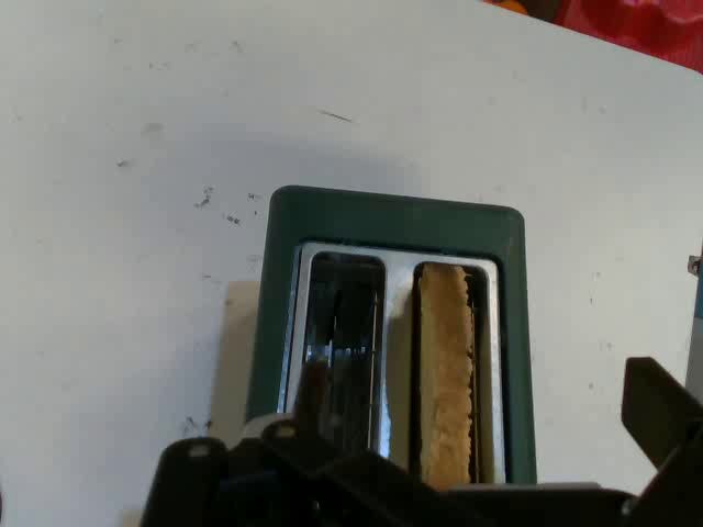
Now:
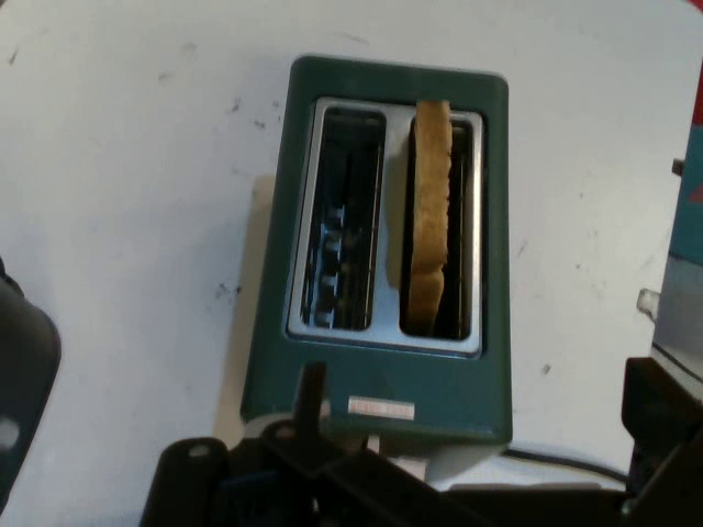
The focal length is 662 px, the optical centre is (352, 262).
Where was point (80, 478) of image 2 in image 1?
out of view
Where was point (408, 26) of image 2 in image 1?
[397, 103]
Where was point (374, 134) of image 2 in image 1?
[368, 275]
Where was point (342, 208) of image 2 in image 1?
[329, 344]
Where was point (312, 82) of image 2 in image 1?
[297, 220]
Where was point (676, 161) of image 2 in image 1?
[691, 259]
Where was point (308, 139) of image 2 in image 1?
[291, 293]
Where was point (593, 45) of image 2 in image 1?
[599, 124]
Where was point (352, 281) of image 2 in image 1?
[342, 438]
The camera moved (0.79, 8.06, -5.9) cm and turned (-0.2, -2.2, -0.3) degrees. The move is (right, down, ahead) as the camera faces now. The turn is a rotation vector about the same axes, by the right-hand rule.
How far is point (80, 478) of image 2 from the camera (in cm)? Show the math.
Same point in image 1: out of view, so can't triangulate
Estimated depth ≈ 42.9 cm
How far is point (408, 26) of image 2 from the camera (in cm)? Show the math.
Same point in image 1: (397, 103)
Lens distortion: small
Without the rotation = (397, 103) rotated by (0.2, 2.2, 0.3) degrees = (424, 100)
Shift in y = 100 - 26 = 74 px
Pixels from centre = 100 - 262 = -162 px
Depth = (focal length × move down - pixels from centre × move ahead) / shift = (662 × 8.06 - (-162) × (-5.9)) / 74 = (5335.72 - 955.8) / 74 = 4379.92 / 74 = 59.2 cm
